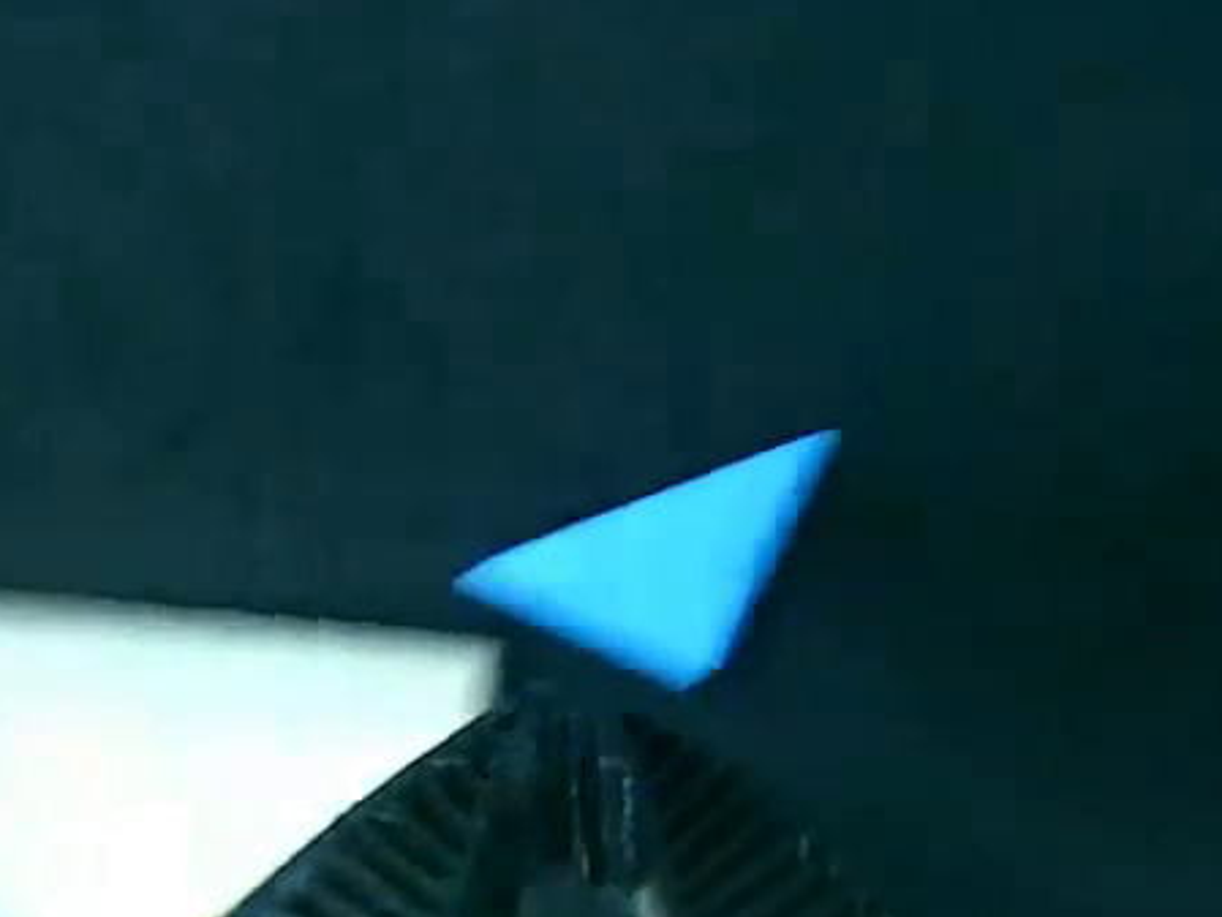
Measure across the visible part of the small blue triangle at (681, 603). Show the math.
Real span ≈ 2.6 cm
Edges: (642, 499), (709, 677)
Span in pixels = sqrt((709 - 642)^2 + (677 - 499)^2) = 190 px
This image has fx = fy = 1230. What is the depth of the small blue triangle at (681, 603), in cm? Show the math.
Depth = focal length * real span / span in pixels = 1230 * 2.6 / 190 = 16.8 cm
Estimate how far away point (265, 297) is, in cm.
16.8
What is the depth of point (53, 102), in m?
0.168
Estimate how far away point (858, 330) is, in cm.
16.1
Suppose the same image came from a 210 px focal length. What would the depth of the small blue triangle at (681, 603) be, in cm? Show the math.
Depth = focal length * real span / span in pixels = 210 * 2.6 / 190 = 2.9 cm
